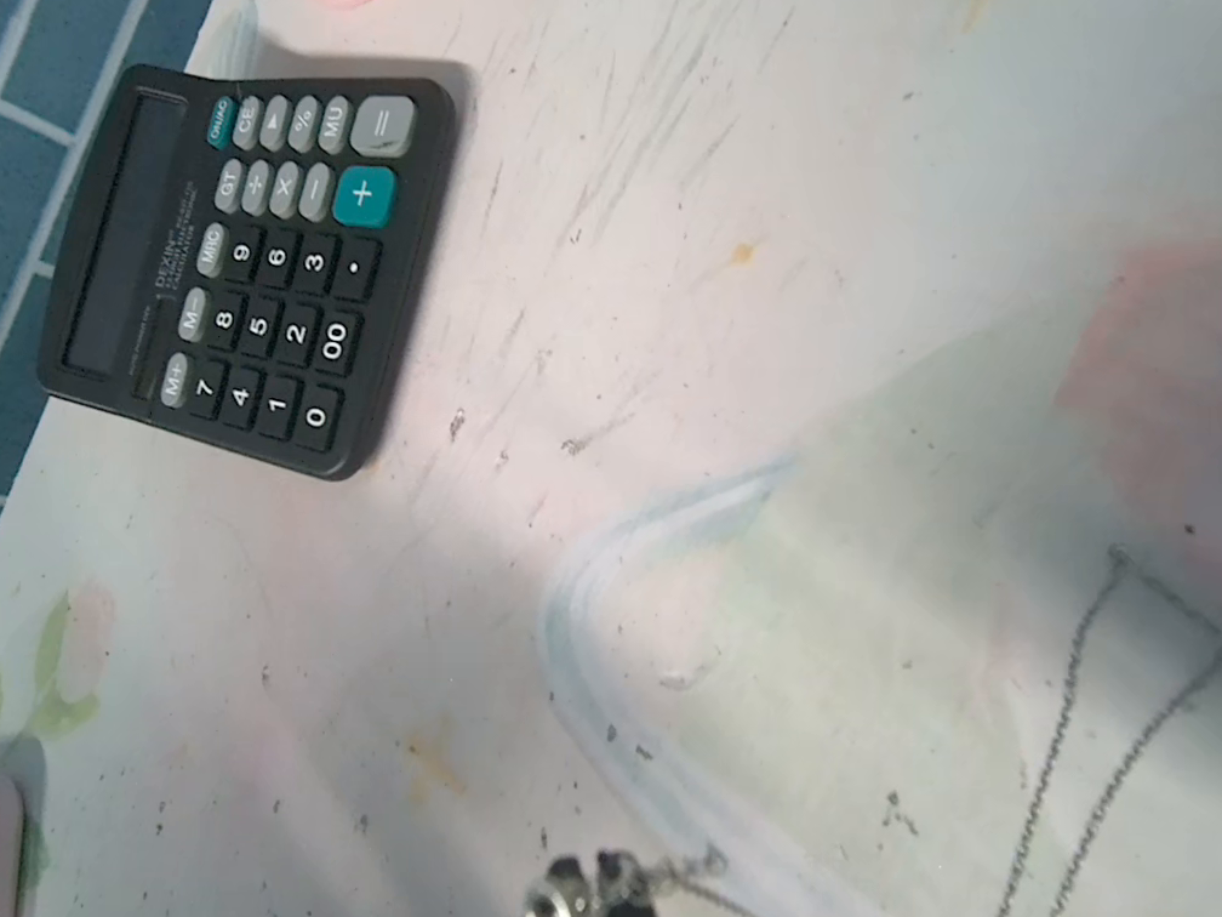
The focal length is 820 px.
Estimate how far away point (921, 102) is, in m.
0.177
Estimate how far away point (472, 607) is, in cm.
21.9
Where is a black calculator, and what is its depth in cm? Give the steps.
Pixel: (261, 197)
Edge pixels: (195, 438), (287, 79)
Apparent size = sqrt((287 - 195)^2 + (438 - 79)^2) = 371 px
True size: about 11.8 cm
Distance = focal length * true size / apparent size = 820 * 11.8 / 371 = 26.1 cm
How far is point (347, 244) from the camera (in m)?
0.250
